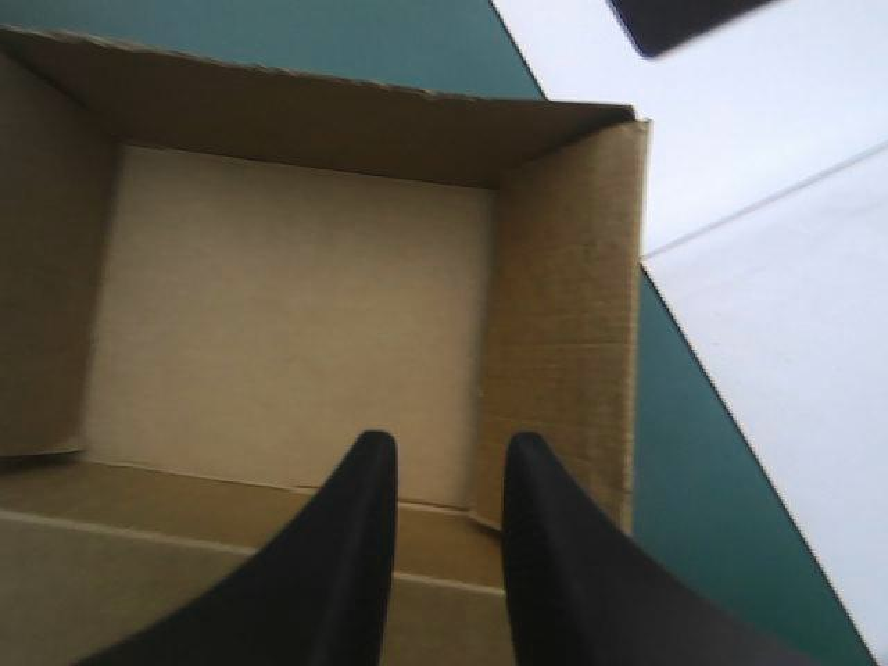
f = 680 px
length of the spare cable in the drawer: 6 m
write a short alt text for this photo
a robot gripper reaches over an open, empty cardboard box on a dark teal surface.
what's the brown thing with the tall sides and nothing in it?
it's an open cardboard box.
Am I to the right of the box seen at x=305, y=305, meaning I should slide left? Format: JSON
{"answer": true}
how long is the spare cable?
6 m
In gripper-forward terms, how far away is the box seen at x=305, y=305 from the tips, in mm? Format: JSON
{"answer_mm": 218}
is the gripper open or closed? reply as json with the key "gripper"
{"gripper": "open"}
